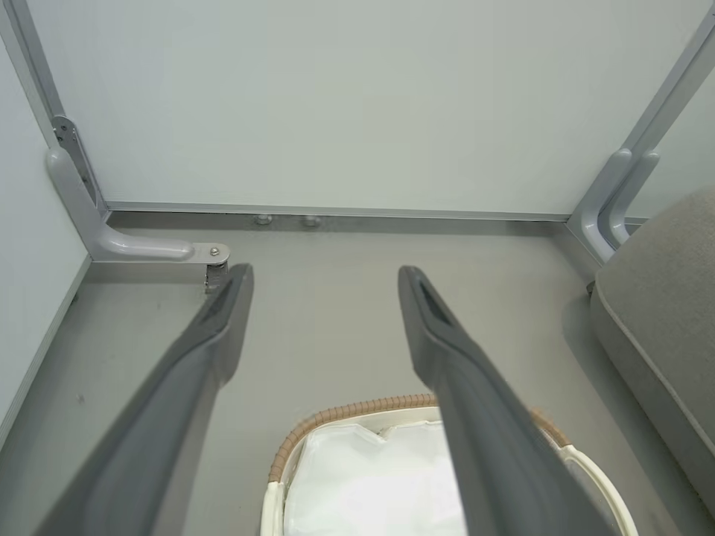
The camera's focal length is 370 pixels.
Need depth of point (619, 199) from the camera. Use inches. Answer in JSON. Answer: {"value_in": 31.4}
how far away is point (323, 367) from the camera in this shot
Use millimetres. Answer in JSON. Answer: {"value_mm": 553}
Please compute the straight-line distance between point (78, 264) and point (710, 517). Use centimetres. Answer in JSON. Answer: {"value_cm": 93.3}
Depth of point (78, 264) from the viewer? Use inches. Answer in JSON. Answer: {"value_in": 18.9}
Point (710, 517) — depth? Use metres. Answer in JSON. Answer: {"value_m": 0.505}
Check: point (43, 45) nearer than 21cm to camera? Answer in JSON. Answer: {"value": false}
